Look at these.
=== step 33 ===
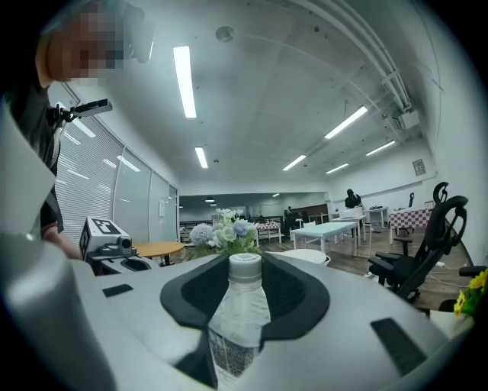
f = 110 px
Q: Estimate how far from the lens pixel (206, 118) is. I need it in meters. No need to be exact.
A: 2.7m
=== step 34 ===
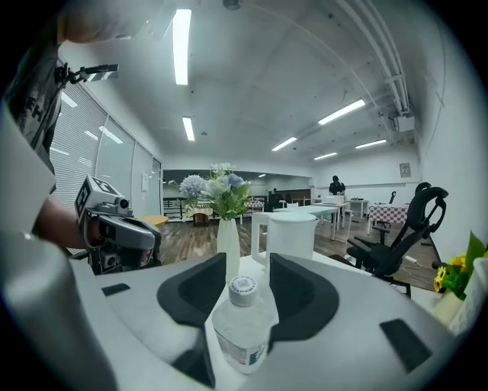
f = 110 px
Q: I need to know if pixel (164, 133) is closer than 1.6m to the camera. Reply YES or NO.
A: NO
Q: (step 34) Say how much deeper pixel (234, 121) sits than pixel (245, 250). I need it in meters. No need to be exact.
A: 1.6m
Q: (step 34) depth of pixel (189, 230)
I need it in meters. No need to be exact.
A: 3.4m
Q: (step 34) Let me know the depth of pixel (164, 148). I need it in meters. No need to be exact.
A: 4.1m
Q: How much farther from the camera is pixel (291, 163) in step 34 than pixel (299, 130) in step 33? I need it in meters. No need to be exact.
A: 2.7m
